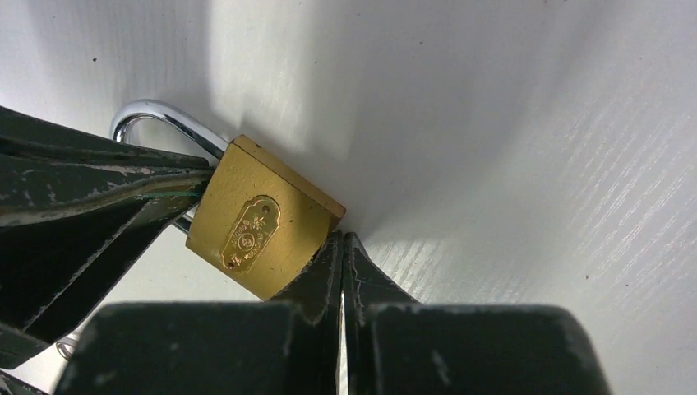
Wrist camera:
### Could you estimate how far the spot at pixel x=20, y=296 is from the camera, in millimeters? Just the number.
95

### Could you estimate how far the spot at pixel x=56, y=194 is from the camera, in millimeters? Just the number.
78

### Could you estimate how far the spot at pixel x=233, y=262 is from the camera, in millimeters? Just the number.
150

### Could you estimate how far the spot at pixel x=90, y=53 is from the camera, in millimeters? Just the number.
145

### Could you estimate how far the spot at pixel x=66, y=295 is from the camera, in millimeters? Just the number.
112

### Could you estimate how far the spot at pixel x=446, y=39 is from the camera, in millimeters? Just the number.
106

